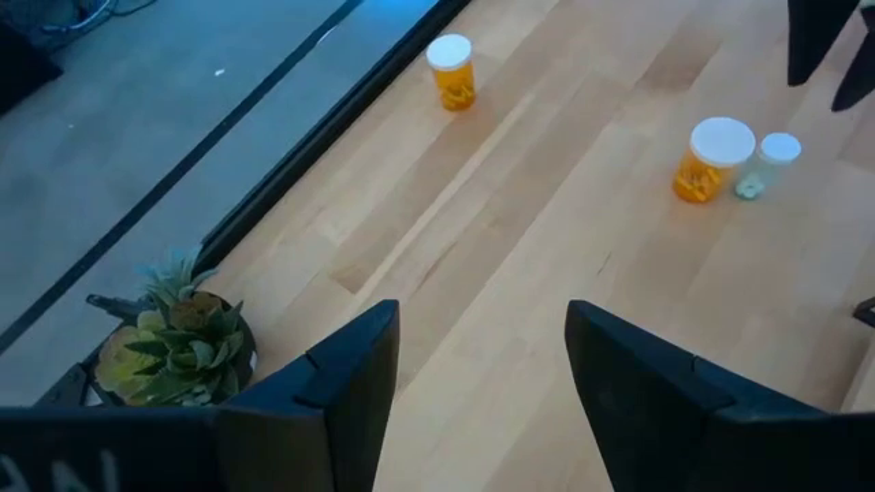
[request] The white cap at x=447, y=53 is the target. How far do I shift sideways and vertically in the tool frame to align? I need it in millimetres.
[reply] left 5 millimetres and up 89 millimetres
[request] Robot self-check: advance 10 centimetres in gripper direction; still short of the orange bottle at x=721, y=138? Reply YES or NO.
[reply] YES
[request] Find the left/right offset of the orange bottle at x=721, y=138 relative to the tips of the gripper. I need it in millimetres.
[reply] right 209 millimetres
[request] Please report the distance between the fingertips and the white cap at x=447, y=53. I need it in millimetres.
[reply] roughly 392 millimetres
